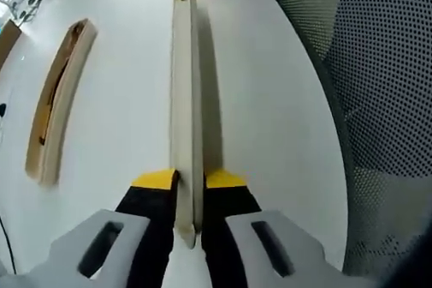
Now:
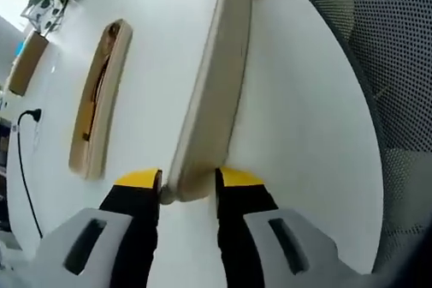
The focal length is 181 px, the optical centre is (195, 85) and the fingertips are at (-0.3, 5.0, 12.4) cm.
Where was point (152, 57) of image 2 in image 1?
[111, 64]
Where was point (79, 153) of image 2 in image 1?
[35, 157]
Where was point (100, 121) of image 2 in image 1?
[56, 125]
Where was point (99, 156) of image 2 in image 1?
[54, 162]
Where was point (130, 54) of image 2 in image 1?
[91, 57]
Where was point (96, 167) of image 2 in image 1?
[50, 173]
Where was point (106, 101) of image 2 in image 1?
[62, 105]
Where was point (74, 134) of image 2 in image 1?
[31, 137]
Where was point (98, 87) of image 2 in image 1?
[56, 89]
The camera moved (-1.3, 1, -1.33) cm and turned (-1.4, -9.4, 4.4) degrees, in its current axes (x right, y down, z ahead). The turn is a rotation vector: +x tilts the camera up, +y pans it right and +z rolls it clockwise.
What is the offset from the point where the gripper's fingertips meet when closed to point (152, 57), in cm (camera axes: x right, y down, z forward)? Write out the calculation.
Same point in image 1: (111, 64)
Lens distortion: small
With the camera's turn undone = (111, 64) rotated by (1.4, 9.4, -4.4) degrees = (143, 66)
Shift in x = 143 - 152 = -9 px, too small to triangulate
Depth ≈ 22.2 cm
Right of the camera = (x - centre x) · depth / focal length = (152 - 195) · 22.2 / 181 = -5.3 cm
Down from the camera = (y - centre y) · depth / focal length = (57 - 85) · 22.2 / 181 = -3.4 cm
From the fingertips = (right, down, depth) - fingertips = (-5.3, -3.4, 22.2) - (-0.3, 5.0, 12.4) = (-5.0, -8.4, 9.8) cm
Would the fingertips close on that exact spot? no
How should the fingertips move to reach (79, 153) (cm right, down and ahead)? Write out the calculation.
Same point in image 1: (35, 157)
Lens distortion: too large to triangulate
Depth ≈ 19.4 cm
Right of the camera ≈ -15.4 cm
Down from the camera ≈ 9.0 cm
From the fingertips = (right, down, depth) - fingertips = (-15.4, 9.0, 19.4) - (-0.3, 5.0, 12.4) = (-15.1, 4.0, 7.0) cm
Would the fingertips close on that exact spot? no
